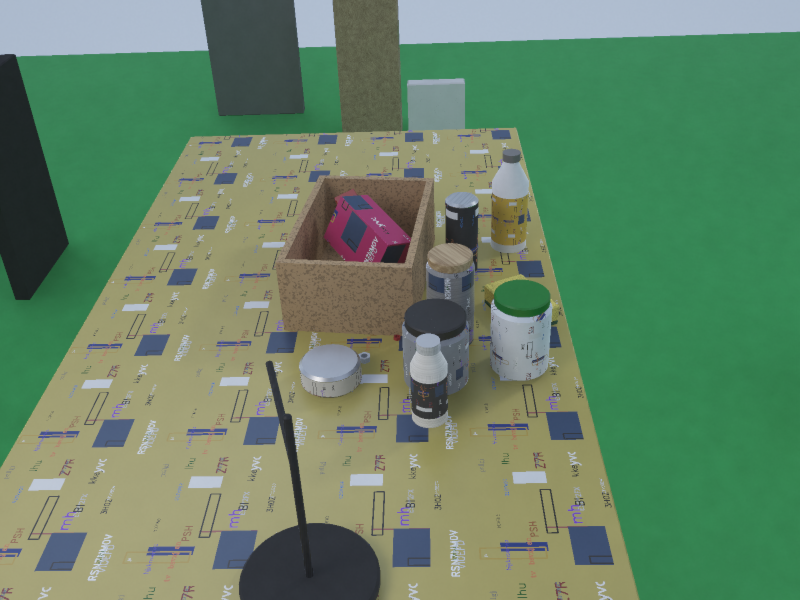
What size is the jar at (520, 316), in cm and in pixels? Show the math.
True size ≈ 13.7 cm
Opposite edges: (519, 380), (522, 280)
Apparent size = √((522 - 519)² + (380 - 280)²) = 100 px
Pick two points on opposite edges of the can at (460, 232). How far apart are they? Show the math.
True size ≈ 5.1 cm
Opposite edges: (445, 232), (477, 232)
Apparent size = 477 - 445 = 32 px
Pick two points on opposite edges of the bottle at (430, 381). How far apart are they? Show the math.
True size ≈ 4.6 cm
Opposite edges: (410, 381), (447, 381)
Apparent size = 447 - 410 = 37 px
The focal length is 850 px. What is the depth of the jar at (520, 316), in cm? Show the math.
Distance from the camera = focal length · true size / apparent size = 850 · 13.7 / 100 = 116.5 cm
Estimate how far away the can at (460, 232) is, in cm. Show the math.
Distance from the camera = focal length · true size / apparent size = 850 · 5.1 / 32 = 135.5 cm
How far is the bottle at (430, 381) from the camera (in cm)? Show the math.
Distance from the camera = focal length · true size / apparent size = 850 · 4.6 / 37 = 105.7 cm
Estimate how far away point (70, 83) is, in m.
5.15
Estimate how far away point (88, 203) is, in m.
3.75
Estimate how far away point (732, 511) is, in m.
2.13
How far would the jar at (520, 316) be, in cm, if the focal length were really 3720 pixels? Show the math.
Distance from the camera = focal length · true size / apparent size = 3720 · 13.7 / 100 = 509.6 cm
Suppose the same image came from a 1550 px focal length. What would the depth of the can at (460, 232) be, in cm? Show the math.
Distance from the camera = focal length · true size / apparent size = 1550 · 5.1 / 32 = 247.0 cm
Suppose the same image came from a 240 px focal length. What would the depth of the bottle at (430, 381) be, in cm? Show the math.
Distance from the camera = focal length · true size / apparent size = 240 · 4.6 / 37 = 29.8 cm
